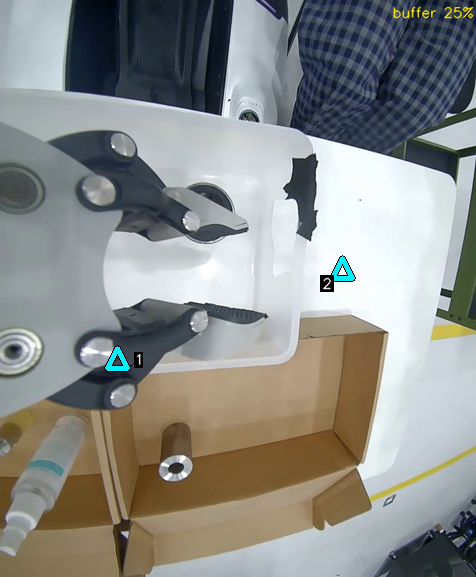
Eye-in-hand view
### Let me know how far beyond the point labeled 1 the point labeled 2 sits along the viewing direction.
The point labeled 2 is farther by 9.8 in.

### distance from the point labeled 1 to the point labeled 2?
It's about 12.2 in.

